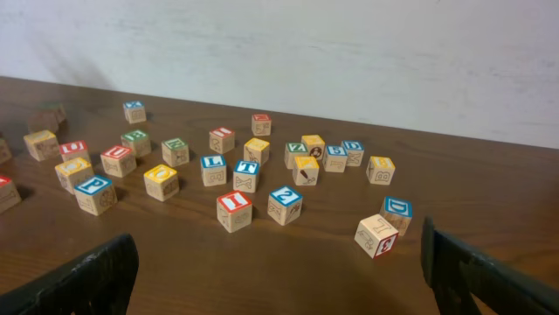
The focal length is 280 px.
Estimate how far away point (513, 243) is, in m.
0.344
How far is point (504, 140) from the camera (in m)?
0.600
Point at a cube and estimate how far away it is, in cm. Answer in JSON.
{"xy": [377, 233], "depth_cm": 29.7}
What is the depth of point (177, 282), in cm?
26.4
